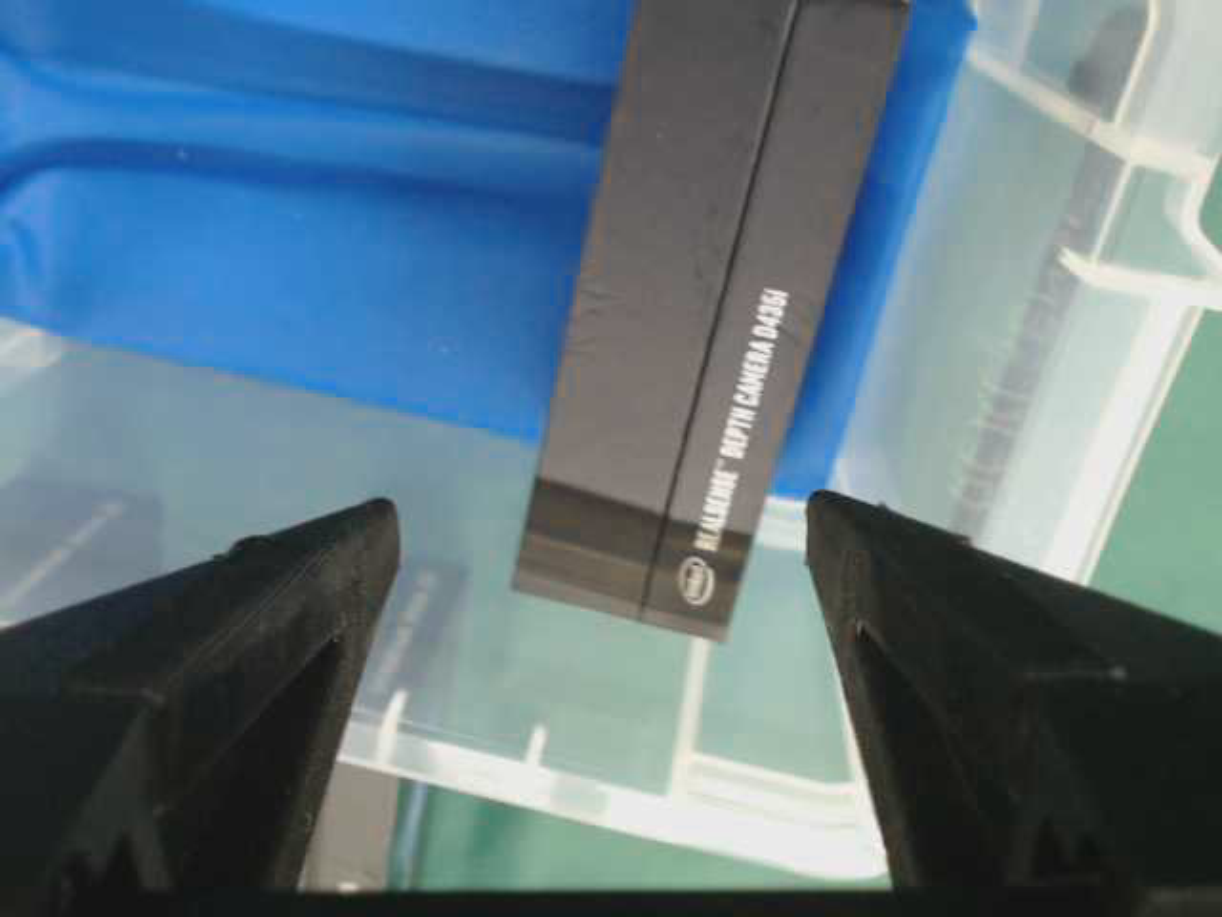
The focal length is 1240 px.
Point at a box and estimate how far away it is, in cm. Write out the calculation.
Location: (715, 304)
Endpoints: (581, 263), (820, 323)
Span in pixels = √((820 - 581)² + (323 - 263)²) = 246 px
Physical span ≈ 5.1 cm
Depth = focal length × physical span / span in pixels = 1240 × 5.1 / 246 = 25.7 cm
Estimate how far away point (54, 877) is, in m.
0.079
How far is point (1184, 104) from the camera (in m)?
0.194
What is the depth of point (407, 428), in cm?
37.7
